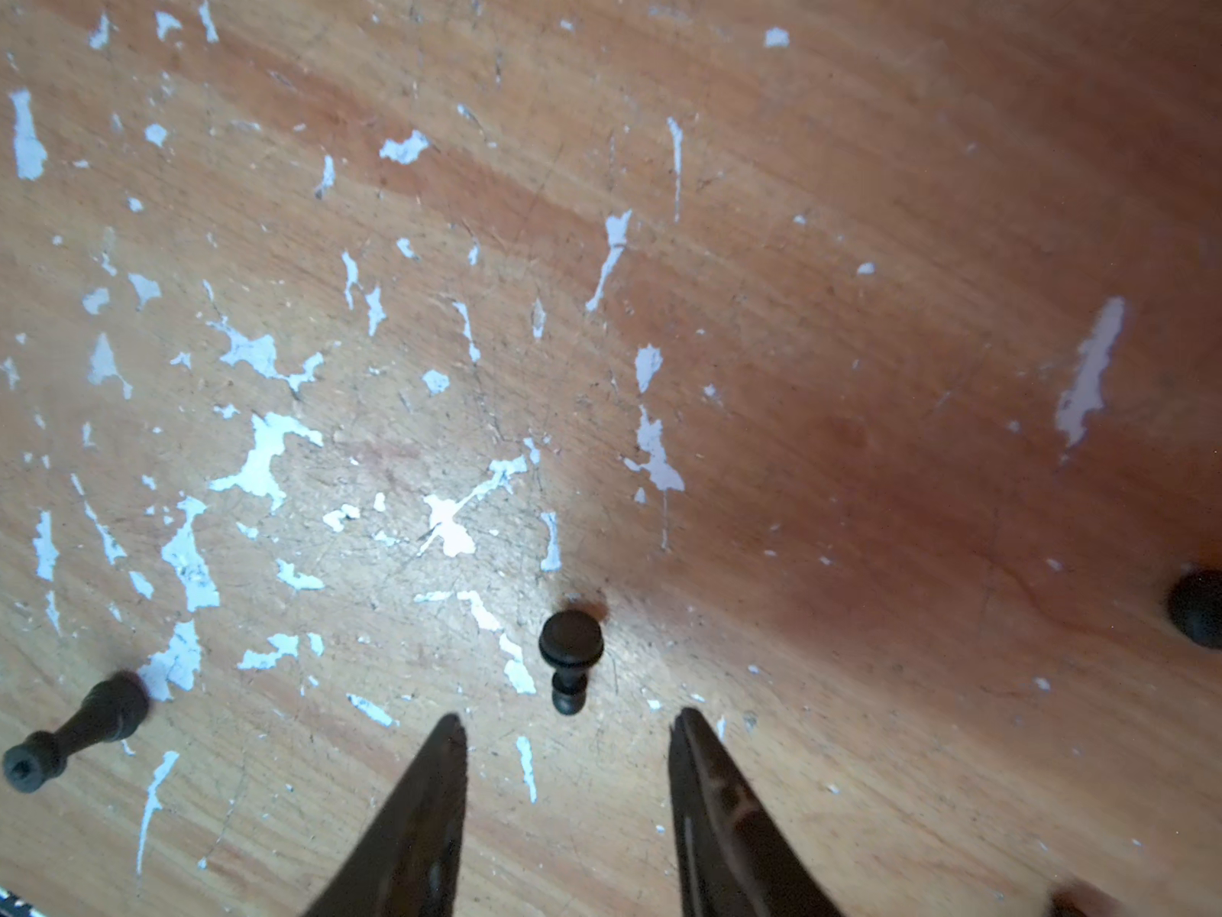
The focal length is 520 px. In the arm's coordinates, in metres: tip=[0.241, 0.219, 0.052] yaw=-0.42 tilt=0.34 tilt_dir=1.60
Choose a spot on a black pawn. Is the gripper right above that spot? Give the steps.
Black pawn: pixel (570, 641)
Spot straight below the gripper: (591, 662)
Gap right in the picture ≈ -0.006 m
Gap up in the picture ≈ 0.003 m
Picture right, in the arm's axes = (cos(yaw), sin(yaw)) = (cos(-0.42), sin(-0.42)) = (0.913, -0.408)
Picture up, in the arm's axes = (-sin(yaw), cos(yaw)) = (0.408, 0.913)
Move = gap right · picture right + gap up · picture up = -0.006 · (0.913, -0.408) + 0.003 · (0.408, 0.913) = (-0.004, 0.005) m
New position = tip + move = (0.241, 0.219) + (-0.004, 0.005) = (0.237, 0.224) m
Distance to move = √((-0.004)² + 0.005²) = 0.006 m
Lined up (within 0.02 m)? 0.006 < 0.02, so yes
